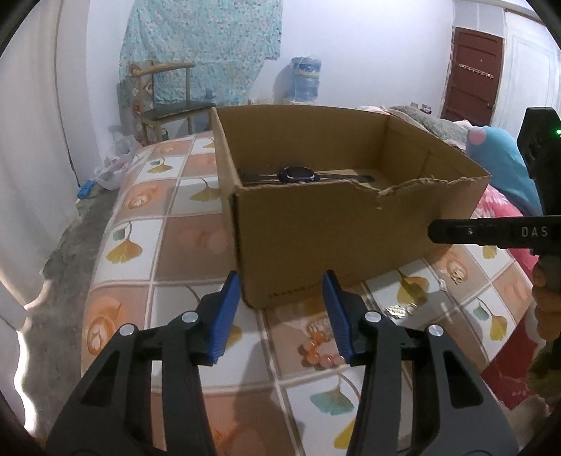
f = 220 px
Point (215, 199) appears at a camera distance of 0.277 metres.
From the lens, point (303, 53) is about 1.430 metres away.
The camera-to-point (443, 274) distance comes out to 0.199 metres.
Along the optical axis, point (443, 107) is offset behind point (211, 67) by 0.628 metres.
